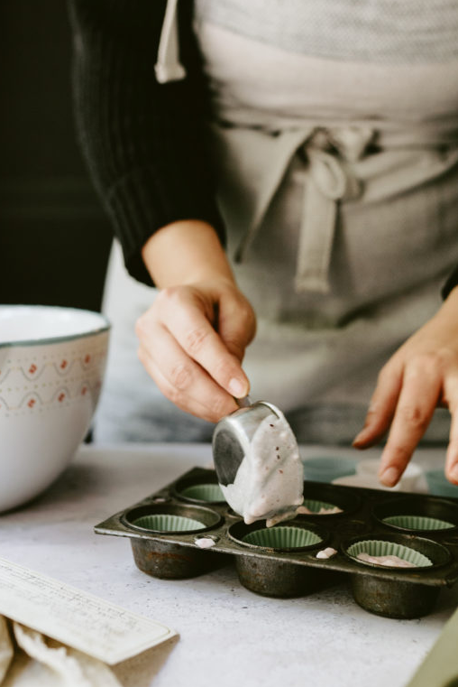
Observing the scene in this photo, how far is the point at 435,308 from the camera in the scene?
1.12 meters

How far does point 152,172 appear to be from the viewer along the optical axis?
1.00m

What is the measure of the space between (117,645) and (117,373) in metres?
0.69

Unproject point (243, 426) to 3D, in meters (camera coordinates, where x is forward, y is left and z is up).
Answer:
(0.66, -0.01, -0.07)

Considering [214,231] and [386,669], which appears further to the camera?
[214,231]

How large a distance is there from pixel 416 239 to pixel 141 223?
38cm

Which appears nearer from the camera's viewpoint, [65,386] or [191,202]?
[65,386]

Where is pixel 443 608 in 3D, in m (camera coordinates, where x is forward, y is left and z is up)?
(0.62, -0.16, -0.20)

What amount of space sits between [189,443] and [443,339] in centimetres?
45

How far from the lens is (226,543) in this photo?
25.1 inches

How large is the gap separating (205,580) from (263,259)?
1.80 ft

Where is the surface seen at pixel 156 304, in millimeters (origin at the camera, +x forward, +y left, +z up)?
(792, 70, 38)

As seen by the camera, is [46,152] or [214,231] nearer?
[214,231]

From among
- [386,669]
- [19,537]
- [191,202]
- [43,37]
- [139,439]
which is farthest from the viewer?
[43,37]

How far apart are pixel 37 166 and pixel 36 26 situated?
349 mm

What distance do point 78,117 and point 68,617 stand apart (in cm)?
73

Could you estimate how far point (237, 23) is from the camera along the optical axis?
1.03m

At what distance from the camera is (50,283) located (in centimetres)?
220

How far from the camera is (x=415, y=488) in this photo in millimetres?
872

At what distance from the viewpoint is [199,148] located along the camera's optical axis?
107 cm

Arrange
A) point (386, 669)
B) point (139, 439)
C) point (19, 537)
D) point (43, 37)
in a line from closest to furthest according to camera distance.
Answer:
point (386, 669) < point (19, 537) < point (139, 439) < point (43, 37)

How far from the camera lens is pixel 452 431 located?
2.32ft

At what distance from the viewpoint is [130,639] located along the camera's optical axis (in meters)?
0.55
